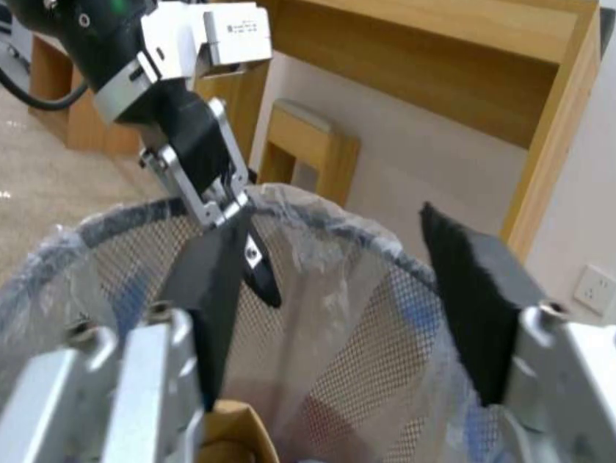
Measured from the camera, the closer of the point at x=539, y=151 and the point at x=604, y=250 is the point at x=539, y=151.
By my estimate, the point at x=568, y=73 is 75.4 cm from the camera.
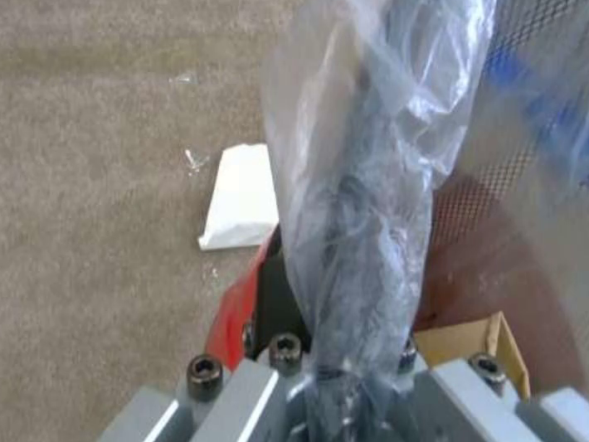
Measured from the camera, the closer of the point at x=223, y=143 and the point at x=74, y=289 is the point at x=74, y=289.
By my estimate, the point at x=260, y=224 is 54.4 cm from the camera.
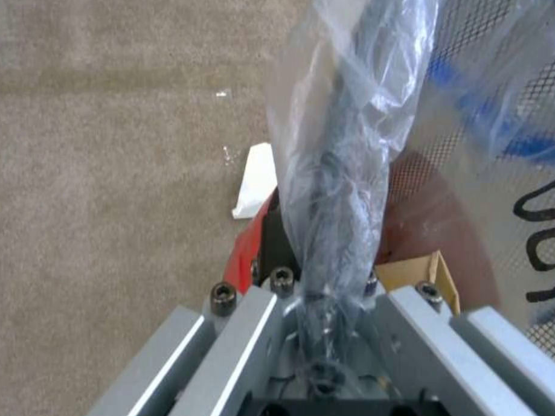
By my estimate, the point at x=127, y=23 is 64.0 cm from the camera.
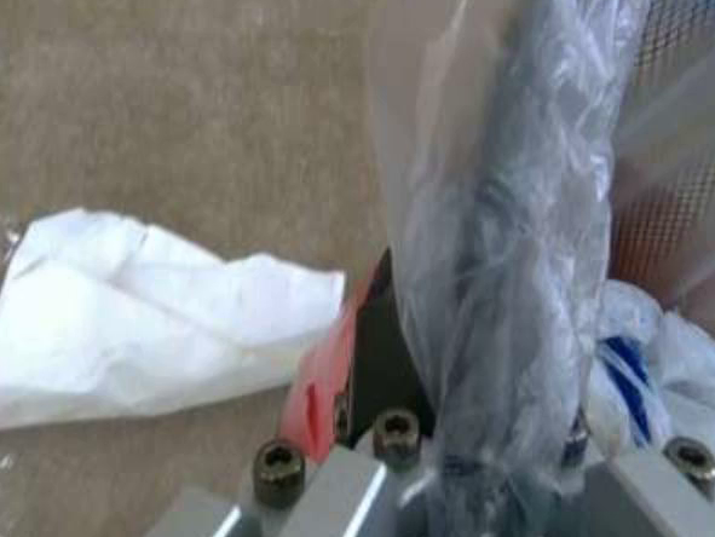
By my estimate, the point at x=101, y=305 is 42.1 cm from the camera.
